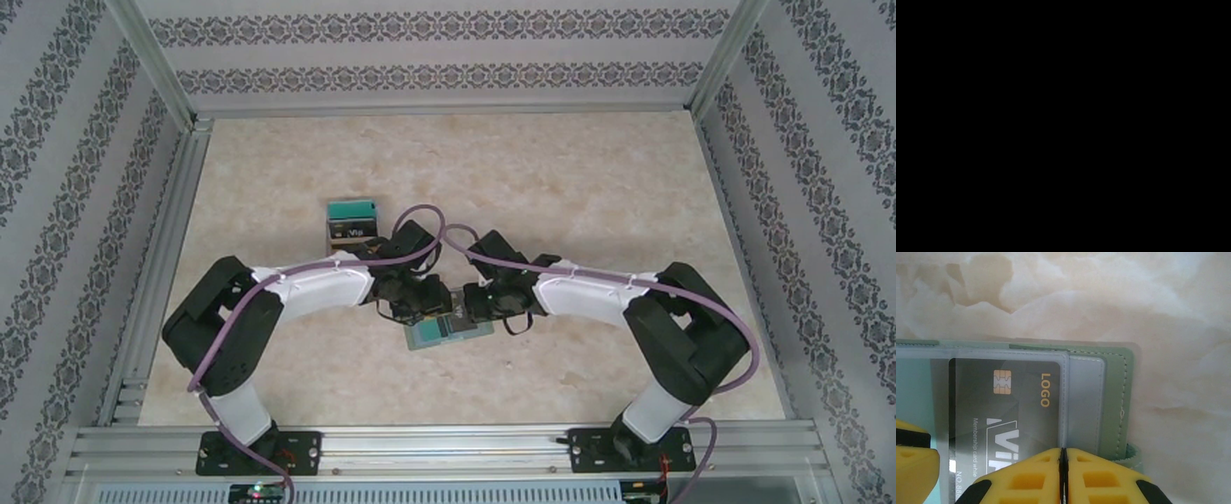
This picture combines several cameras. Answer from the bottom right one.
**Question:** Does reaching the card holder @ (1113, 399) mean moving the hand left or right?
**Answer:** Right

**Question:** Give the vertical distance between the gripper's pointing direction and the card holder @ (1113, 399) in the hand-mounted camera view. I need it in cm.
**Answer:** Up: 2.6 cm

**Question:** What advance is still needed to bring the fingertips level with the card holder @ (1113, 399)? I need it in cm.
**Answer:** ~0.7 cm

